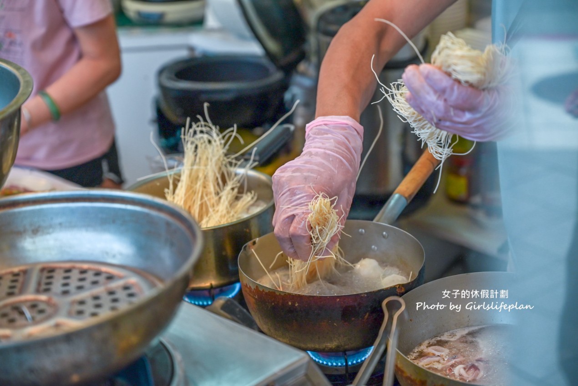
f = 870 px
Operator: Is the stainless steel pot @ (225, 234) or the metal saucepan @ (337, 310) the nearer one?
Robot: The metal saucepan.
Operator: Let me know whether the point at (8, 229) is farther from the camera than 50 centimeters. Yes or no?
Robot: Yes
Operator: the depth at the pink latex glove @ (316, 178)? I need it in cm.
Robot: I'd estimate 114 centimeters.
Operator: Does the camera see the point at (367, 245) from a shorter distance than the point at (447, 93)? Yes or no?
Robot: No
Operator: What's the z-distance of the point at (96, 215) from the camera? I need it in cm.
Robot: It's roughly 90 centimeters from the lens.
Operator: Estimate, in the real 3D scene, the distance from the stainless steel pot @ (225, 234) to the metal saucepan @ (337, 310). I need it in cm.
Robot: ~23 centimeters
